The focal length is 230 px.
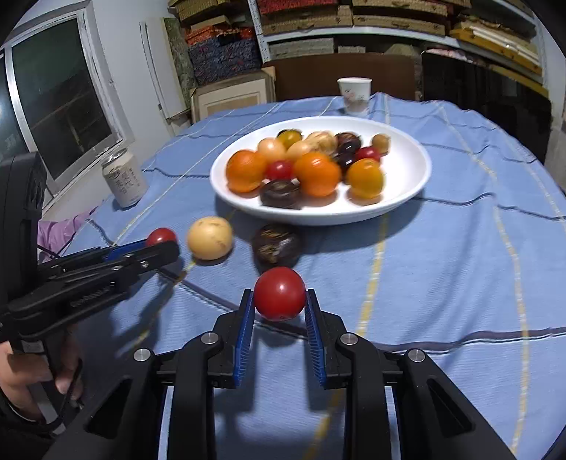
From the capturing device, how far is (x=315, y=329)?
0.272 ft

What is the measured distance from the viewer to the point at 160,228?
181 millimetres

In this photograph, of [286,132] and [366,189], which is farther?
[286,132]

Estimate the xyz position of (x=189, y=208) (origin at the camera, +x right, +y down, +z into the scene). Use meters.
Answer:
(-0.119, -0.028, 0.272)

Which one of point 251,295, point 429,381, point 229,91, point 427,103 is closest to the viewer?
point 429,381

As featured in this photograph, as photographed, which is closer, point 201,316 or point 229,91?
point 201,316

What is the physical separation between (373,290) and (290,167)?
0.489ft

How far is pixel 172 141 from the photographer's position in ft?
1.635

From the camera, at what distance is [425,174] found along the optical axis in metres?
0.181

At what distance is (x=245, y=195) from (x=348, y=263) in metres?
0.129

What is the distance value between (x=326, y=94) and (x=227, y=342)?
137.5cm

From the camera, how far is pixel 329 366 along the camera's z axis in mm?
63

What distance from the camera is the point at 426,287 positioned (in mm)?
140

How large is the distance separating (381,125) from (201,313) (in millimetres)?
328

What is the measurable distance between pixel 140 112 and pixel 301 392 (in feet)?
5.191

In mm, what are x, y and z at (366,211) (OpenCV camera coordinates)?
(61, -14, 157)

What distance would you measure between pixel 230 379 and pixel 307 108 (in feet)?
1.974

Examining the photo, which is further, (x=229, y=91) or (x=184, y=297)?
(x=229, y=91)

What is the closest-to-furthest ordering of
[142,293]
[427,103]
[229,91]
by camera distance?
[142,293] < [427,103] < [229,91]

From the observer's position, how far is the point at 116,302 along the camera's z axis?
9.6 cm

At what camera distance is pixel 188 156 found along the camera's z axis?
413 mm

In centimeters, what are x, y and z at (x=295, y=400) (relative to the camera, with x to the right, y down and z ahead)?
(0.8, 9.9, 10.5)

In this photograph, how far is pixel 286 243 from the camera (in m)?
0.171
